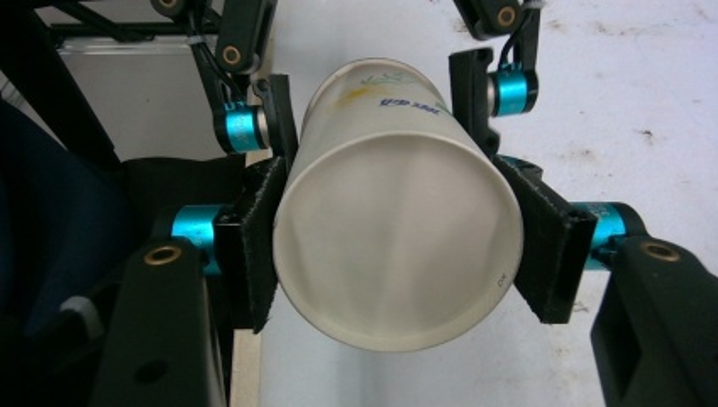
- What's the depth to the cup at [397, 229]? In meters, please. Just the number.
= 0.078
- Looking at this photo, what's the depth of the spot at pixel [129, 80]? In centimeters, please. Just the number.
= 116.5
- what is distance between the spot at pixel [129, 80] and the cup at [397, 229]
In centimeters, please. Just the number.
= 137.4
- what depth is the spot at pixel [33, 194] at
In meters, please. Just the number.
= 0.255
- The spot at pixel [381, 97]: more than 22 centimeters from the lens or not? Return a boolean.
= false
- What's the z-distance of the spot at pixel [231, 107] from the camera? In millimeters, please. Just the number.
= 122
